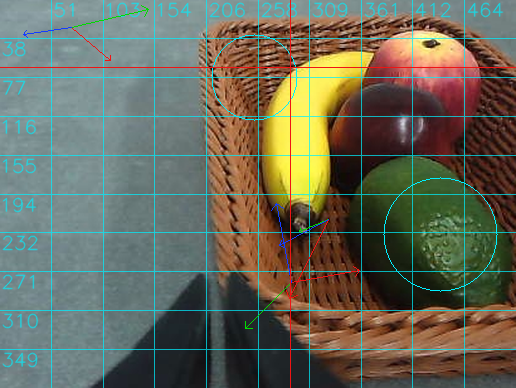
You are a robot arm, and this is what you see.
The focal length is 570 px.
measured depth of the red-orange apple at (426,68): 339 millimetres
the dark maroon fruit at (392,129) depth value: 304 millimetres
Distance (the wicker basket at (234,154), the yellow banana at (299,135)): 56 millimetres
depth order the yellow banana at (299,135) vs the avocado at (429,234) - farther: the yellow banana
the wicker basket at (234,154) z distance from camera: 279 millimetres
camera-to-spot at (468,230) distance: 243 millimetres
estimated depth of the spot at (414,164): 274 millimetres
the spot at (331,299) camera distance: 279 millimetres
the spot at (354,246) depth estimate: 293 millimetres
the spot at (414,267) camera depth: 247 millimetres
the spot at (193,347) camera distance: 93 millimetres
